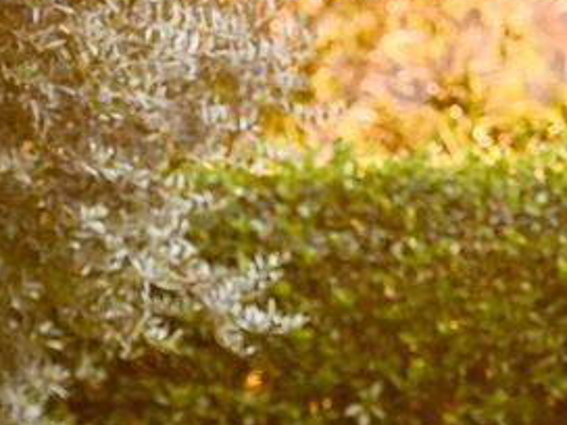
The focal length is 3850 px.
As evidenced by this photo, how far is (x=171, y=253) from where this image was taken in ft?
51.2

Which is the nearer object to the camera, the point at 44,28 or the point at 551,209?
the point at 44,28

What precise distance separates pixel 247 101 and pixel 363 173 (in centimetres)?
171

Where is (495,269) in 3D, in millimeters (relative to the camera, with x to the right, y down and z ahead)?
(987, 267, 17946)

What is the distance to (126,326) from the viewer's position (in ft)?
52.0

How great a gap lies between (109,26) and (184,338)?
299cm

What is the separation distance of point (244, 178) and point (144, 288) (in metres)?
2.16

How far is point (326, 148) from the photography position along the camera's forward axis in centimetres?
2076

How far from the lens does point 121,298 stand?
1572 cm

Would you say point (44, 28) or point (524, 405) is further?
point (524, 405)

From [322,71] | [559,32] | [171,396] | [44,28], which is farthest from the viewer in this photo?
[559,32]

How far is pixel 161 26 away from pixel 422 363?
133 inches

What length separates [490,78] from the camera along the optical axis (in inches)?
1705

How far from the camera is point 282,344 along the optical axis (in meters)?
17.7

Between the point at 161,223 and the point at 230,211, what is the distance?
179 cm

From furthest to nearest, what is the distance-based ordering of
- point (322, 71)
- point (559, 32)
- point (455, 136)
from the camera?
point (559, 32) > point (322, 71) > point (455, 136)

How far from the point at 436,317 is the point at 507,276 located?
42cm

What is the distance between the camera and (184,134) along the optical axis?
1586 centimetres

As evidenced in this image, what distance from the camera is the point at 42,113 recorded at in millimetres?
14601

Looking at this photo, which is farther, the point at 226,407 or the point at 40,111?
the point at 226,407

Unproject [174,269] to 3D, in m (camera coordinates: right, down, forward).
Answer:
(-0.46, 0.24, 16.07)

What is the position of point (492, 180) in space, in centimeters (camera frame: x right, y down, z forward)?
(98, -15, 1801)

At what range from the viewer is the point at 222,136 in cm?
1623
